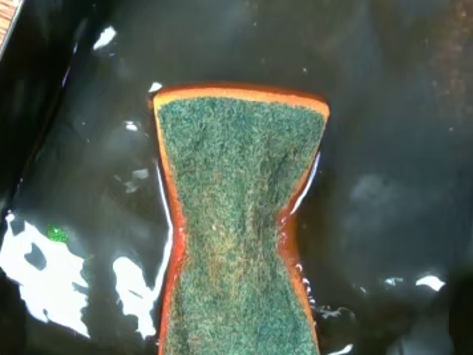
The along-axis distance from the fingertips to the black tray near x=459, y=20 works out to 8.7 centimeters.
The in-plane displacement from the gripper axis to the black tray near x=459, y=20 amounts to 7.9 centimeters right and 4.6 centimeters up.
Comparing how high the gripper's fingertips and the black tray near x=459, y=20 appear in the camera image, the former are lower.
